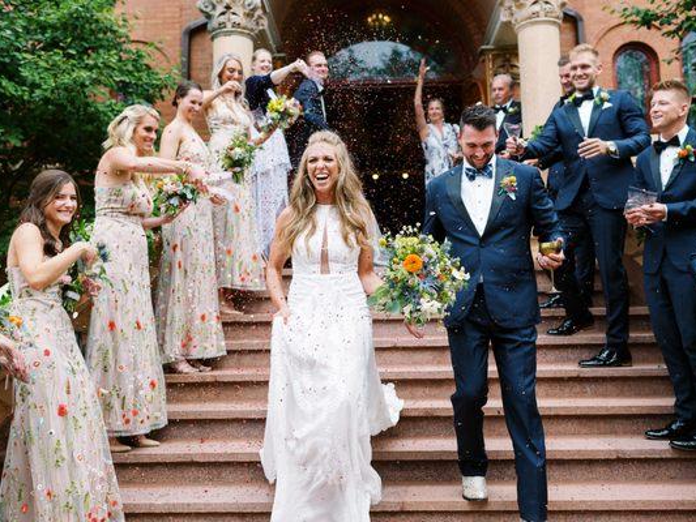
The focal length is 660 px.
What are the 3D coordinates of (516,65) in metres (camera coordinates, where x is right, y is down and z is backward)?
(2.89, -3.35, -11.23)

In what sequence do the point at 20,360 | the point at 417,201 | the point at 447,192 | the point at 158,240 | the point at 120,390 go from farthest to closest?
1. the point at 417,201
2. the point at 158,240
3. the point at 120,390
4. the point at 447,192
5. the point at 20,360

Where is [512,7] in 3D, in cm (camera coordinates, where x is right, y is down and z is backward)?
(242, -374, -962)

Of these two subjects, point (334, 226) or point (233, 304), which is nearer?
point (334, 226)

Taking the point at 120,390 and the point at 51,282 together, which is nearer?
the point at 51,282

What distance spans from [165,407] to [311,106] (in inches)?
146

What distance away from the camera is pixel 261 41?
1057 centimetres

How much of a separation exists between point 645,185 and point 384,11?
10.3 meters

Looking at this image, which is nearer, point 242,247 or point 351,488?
point 351,488

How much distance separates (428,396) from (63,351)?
9.16 ft

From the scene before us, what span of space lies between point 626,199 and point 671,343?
1.28 m

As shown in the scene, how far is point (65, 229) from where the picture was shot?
406 cm

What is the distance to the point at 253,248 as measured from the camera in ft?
21.9

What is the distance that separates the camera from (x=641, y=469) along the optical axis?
4.51 metres

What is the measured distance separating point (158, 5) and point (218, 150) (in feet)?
22.0

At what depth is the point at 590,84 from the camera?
5536 mm

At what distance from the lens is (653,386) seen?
17.2 feet

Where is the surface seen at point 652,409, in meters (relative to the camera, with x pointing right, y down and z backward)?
(2.29, 1.11, -4.89)

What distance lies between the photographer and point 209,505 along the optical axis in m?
4.32

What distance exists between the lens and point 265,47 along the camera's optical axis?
10.8 m

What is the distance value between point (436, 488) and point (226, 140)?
3.83m

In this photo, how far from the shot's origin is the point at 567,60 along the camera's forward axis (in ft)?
20.7

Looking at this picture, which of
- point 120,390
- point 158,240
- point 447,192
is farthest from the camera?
point 158,240
